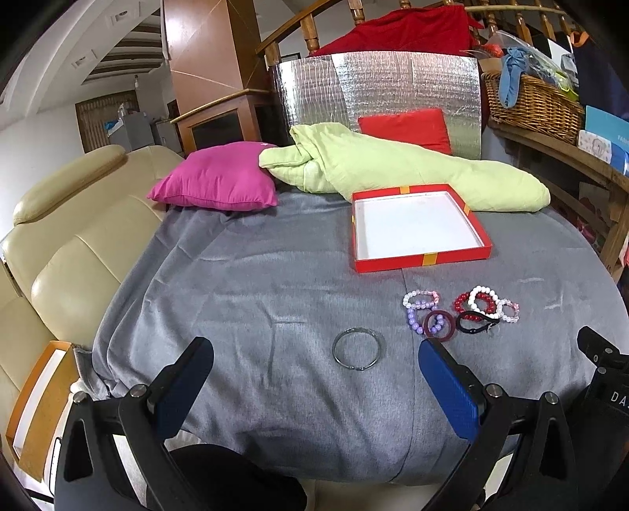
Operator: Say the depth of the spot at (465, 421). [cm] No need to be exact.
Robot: approx. 6 cm
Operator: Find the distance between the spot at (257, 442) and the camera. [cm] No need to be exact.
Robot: approx. 24 cm
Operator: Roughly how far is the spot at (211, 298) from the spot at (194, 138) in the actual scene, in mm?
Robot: approx. 966 mm
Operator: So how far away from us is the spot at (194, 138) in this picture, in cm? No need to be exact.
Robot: approx. 96 cm
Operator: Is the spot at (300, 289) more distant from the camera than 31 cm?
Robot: yes
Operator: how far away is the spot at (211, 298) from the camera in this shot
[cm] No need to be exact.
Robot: approx. 43 cm
